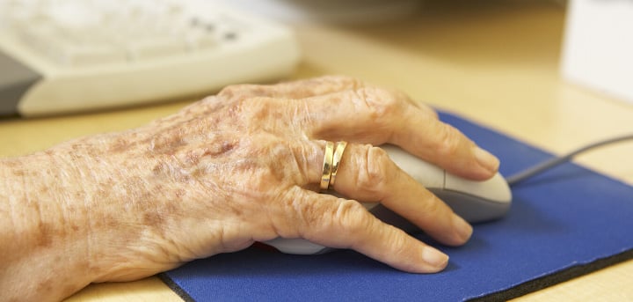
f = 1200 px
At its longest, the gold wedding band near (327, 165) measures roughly 2.0 cm.
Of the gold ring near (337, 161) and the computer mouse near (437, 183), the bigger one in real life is the computer mouse.
